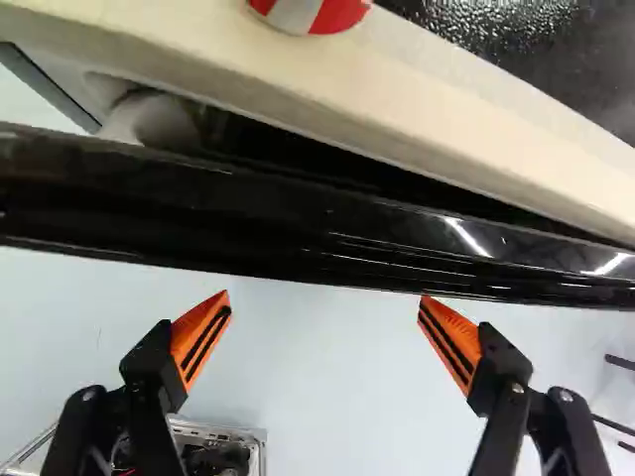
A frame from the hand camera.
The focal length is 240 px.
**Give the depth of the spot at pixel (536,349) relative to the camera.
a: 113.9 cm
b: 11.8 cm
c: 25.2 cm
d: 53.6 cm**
a

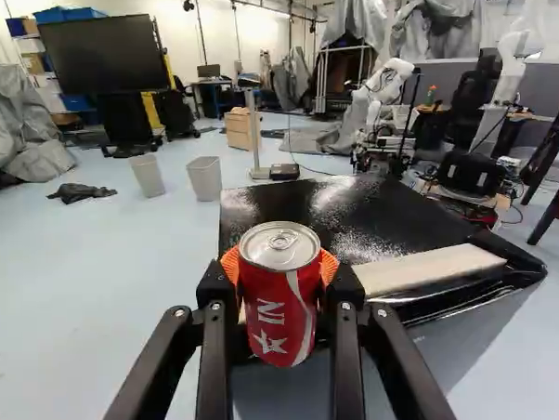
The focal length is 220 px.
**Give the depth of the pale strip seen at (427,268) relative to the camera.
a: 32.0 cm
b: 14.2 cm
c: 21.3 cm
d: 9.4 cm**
a

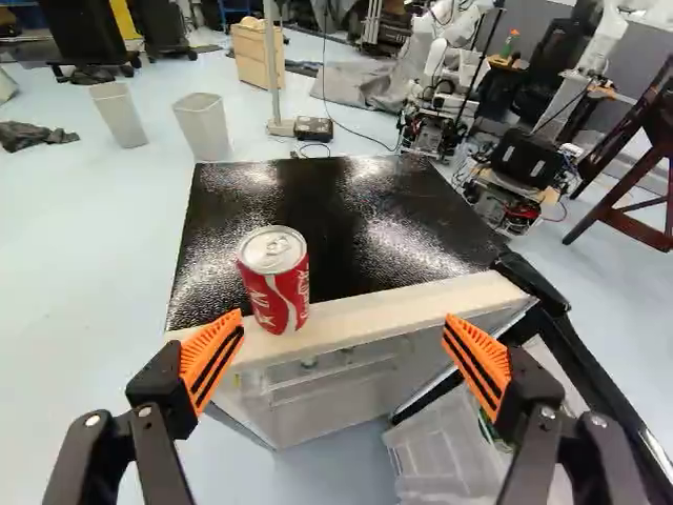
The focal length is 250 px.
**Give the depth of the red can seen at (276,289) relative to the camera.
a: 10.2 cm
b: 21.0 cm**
b

